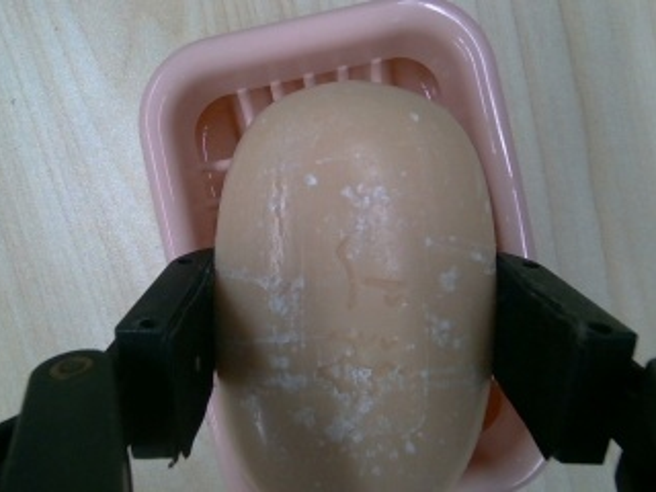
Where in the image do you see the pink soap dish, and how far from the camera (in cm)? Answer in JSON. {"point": [171, 113], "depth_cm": 10.1}
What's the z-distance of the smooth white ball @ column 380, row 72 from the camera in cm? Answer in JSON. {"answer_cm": null}
